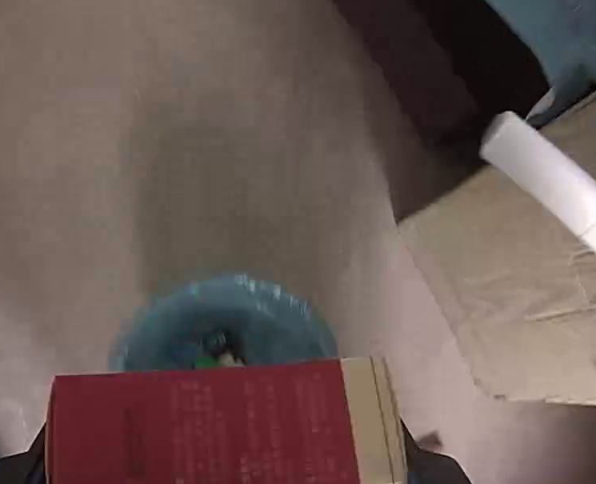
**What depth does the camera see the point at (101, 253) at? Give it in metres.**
I'd estimate 0.737 m.

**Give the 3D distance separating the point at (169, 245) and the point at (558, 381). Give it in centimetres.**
The distance is about 62.5 cm.

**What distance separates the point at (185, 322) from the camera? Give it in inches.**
Depth: 22.7 in.

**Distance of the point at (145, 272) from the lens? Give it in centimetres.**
About 74.8 cm from the camera.

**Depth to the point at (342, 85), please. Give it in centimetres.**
Looks like 91.4 cm.

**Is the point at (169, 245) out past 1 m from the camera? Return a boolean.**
false

